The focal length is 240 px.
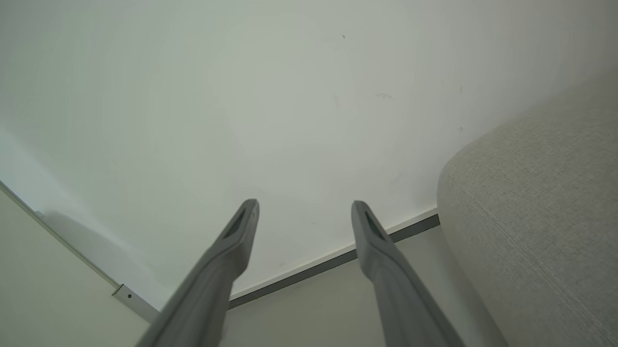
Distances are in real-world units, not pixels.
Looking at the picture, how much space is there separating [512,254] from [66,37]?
99.1cm

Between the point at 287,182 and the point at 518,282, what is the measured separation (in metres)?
0.560

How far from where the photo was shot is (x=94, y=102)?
628 mm

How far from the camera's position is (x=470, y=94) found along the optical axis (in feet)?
1.813

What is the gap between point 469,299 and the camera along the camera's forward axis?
52.0 centimetres

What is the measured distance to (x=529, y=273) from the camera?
0.217m

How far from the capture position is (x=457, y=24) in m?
0.489

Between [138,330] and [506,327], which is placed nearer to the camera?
[506,327]

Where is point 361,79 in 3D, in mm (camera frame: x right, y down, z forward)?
(125, -267, 557)

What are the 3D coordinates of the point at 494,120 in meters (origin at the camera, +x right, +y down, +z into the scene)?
(0.464, -0.179, 0.575)

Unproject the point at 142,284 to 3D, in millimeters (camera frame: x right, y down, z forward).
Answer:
(-703, 392, 978)

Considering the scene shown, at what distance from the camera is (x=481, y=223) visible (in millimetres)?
291

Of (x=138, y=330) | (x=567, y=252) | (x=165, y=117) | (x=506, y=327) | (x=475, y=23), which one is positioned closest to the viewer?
(x=567, y=252)

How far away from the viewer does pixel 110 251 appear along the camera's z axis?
0.904 metres

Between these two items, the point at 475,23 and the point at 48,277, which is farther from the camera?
the point at 48,277

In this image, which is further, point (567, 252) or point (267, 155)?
point (267, 155)

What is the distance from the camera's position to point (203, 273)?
71 millimetres

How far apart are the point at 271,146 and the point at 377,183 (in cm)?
32.1

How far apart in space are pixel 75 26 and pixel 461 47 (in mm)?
918

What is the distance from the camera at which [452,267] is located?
59.9 centimetres

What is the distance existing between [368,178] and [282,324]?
0.557m

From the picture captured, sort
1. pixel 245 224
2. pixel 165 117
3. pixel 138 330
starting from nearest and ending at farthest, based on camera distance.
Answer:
pixel 245 224
pixel 165 117
pixel 138 330

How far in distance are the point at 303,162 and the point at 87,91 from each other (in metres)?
0.621
